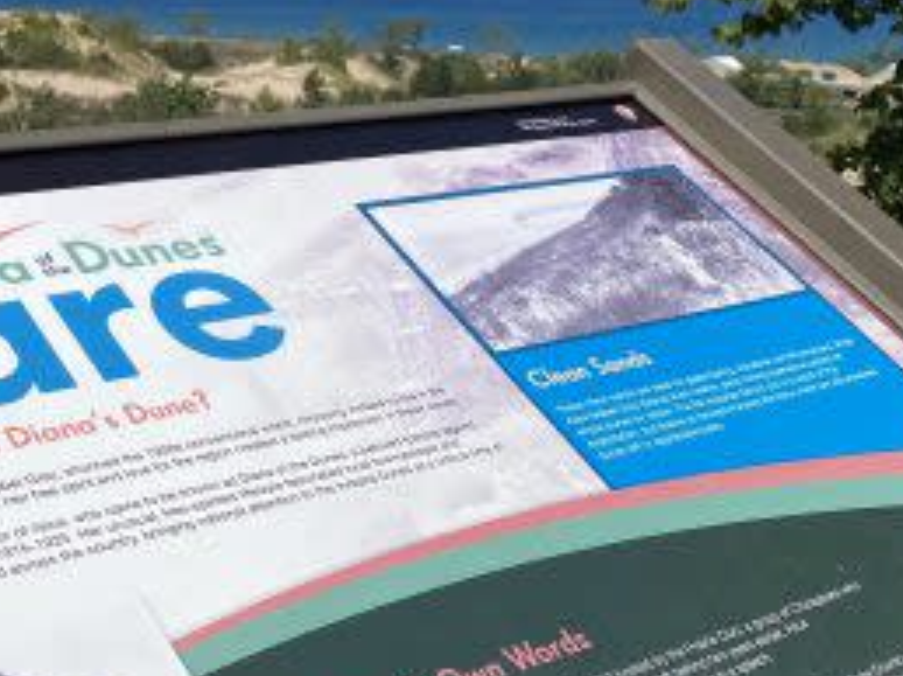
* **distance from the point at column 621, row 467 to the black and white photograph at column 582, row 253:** 0.22 m
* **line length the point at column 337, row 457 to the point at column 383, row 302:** 0.15 m
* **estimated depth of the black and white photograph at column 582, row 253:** 1.69 m
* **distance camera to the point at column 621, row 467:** 1.52 m
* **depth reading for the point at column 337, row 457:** 1.44 m
